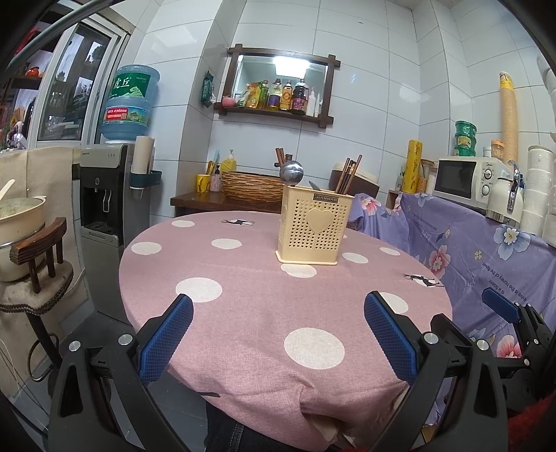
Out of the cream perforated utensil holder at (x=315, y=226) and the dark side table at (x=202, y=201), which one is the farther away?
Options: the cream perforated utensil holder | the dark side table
the dark side table
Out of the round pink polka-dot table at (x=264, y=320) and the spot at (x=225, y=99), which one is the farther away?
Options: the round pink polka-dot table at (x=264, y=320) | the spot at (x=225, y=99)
the spot at (x=225, y=99)
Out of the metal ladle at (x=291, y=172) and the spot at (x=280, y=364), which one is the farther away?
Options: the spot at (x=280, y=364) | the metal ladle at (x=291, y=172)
the metal ladle at (x=291, y=172)
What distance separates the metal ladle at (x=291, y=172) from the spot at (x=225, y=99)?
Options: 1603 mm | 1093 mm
1093 mm
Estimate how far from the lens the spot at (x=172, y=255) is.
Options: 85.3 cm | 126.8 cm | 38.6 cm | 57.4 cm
38.6 cm
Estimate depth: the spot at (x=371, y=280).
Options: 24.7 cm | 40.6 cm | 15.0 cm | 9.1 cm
40.6 cm
